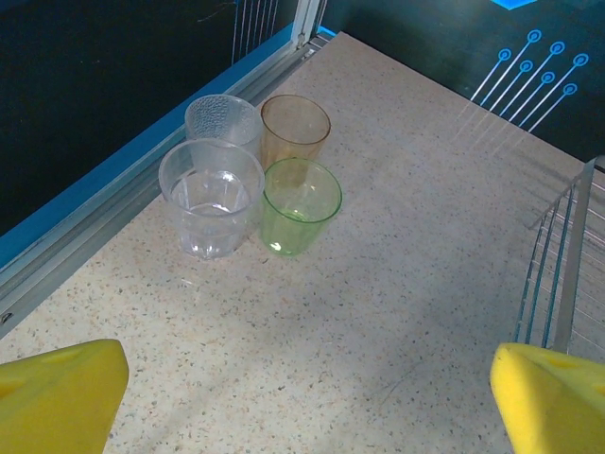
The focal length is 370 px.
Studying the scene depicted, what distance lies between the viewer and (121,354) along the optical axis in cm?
9.3

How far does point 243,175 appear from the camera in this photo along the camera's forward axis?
1.106ft

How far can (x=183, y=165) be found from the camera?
1.049 ft

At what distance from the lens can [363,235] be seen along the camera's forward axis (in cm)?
41.5

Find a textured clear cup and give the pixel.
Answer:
(222, 118)

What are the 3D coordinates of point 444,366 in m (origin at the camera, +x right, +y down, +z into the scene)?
(0.137, 0.135, 0.352)

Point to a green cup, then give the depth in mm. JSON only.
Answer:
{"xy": [301, 203], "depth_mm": 392}

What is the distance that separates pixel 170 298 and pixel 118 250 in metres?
0.069

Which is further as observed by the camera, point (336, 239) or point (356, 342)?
point (336, 239)

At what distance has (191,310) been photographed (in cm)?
32.4

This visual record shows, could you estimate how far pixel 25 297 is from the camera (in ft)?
1.004

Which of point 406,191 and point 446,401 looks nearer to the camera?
point 446,401

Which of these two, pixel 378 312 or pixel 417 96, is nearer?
pixel 378 312

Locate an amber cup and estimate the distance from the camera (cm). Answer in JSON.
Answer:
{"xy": [295, 128], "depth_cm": 42.6}

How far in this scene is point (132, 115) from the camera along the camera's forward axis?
1.322 ft

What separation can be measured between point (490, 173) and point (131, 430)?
1.736 feet

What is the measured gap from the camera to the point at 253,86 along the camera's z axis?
53.0 centimetres

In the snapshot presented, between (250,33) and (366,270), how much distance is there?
0.389 m

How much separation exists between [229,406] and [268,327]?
72 mm

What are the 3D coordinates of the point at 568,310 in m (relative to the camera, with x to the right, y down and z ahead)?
(0.206, 0.065, 0.282)

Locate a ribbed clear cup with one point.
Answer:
(210, 199)
